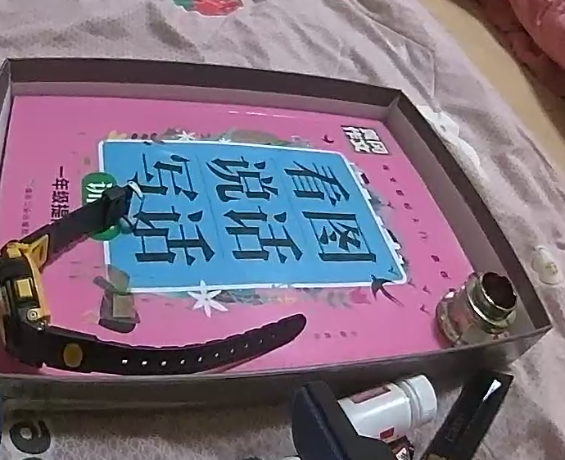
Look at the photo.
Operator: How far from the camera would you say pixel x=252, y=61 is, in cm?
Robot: Roughly 41.6cm
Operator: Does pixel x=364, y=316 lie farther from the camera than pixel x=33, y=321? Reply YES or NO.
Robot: YES
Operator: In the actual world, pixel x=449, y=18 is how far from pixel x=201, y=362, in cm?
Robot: Roughly 74.5cm
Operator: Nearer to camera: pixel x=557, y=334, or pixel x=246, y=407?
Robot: Pixel x=246, y=407
